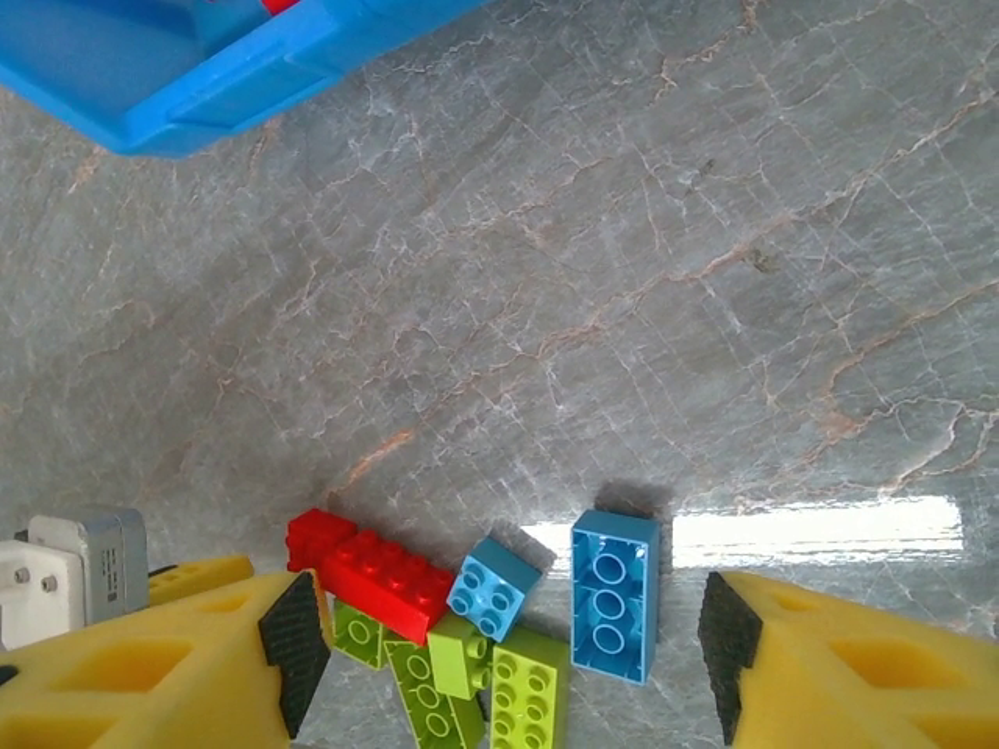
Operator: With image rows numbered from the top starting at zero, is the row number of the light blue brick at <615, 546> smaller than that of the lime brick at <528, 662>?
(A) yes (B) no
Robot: A
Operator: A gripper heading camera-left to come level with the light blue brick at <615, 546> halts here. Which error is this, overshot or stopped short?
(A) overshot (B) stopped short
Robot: A
